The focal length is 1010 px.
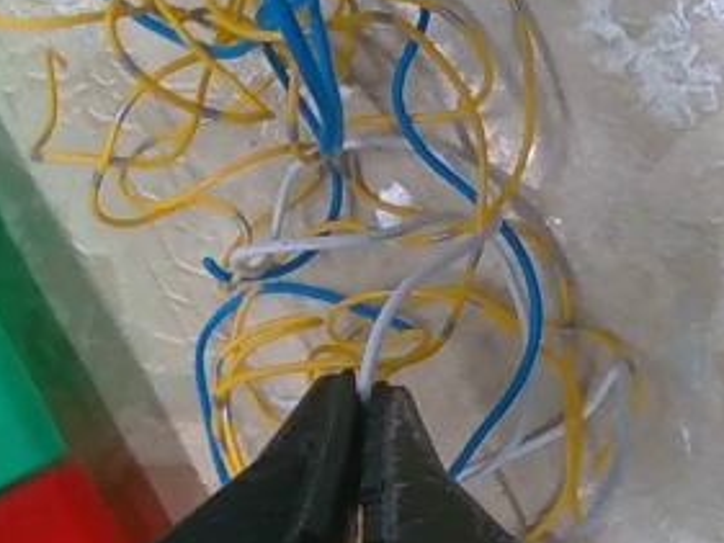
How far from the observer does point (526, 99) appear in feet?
0.587

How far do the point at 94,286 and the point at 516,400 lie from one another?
0.093m

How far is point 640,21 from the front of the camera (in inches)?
6.73

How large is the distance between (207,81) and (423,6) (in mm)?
46

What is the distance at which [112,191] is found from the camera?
0.695 feet

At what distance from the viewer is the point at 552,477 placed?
0.188 m

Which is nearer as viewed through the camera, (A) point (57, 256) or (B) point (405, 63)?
(B) point (405, 63)

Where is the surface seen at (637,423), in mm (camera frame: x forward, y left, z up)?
(181, -50, -28)

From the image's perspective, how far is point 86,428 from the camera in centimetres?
22.2

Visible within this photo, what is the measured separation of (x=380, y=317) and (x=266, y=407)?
0.040 metres

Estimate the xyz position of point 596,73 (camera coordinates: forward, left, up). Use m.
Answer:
(0.175, -0.042, 0.035)

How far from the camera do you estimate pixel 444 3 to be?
18.2 cm

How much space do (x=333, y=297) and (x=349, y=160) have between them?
2.7cm

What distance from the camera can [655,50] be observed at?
0.171 m

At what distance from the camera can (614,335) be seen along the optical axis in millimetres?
180

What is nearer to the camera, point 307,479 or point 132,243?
point 307,479

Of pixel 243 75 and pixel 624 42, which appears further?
pixel 243 75

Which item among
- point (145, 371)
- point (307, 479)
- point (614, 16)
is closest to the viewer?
point (307, 479)

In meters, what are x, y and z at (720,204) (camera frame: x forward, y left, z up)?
(0.171, -0.062, 0.012)

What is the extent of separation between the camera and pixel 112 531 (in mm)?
194

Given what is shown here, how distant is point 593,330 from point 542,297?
0.011 metres

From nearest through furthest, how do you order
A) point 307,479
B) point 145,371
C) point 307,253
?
1. point 307,479
2. point 307,253
3. point 145,371

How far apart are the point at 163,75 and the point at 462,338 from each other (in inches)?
3.15
